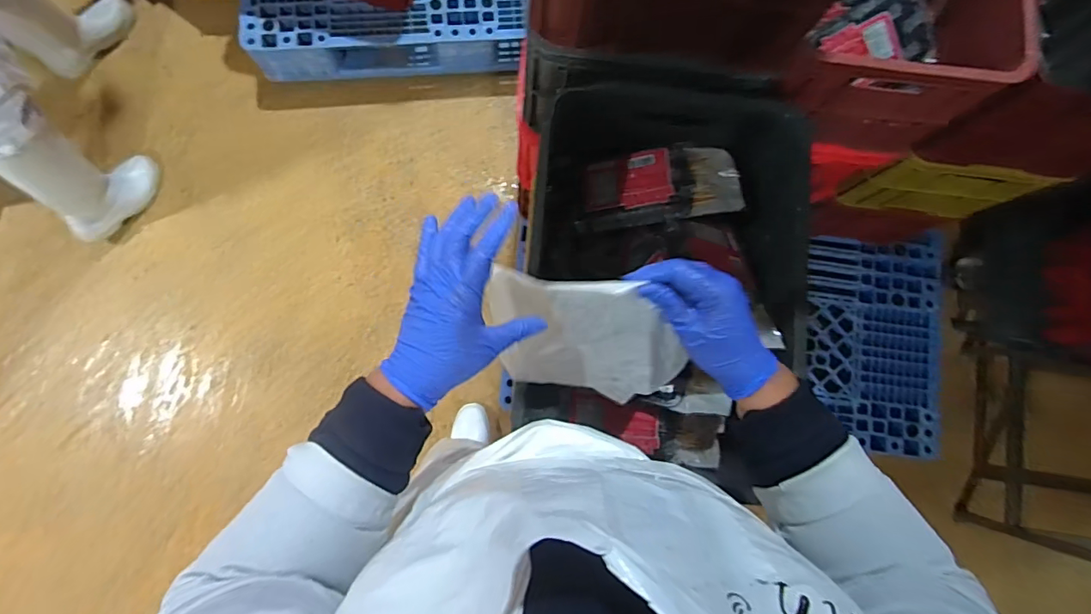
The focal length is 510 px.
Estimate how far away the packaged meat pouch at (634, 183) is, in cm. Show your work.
Endpoints: (583, 188), (671, 174)
Actual size: about 13.3 cm
Apparent size = sqrt((671 - 583)^2 + (188 - 174)^2) = 89 px
Depth = focal length * actual size / apparent size = 510 * 13.3 / 89 = 76.2 cm
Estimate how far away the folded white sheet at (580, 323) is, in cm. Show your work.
Endpoints: (485, 320), (682, 345)
Actual size: about 20.3 cm
Apparent size = sqrt((682 - 485)^2 + (345 - 320)^2) = 199 px
Depth = focal length * actual size / apparent size = 510 * 20.3 / 199 = 52.0 cm
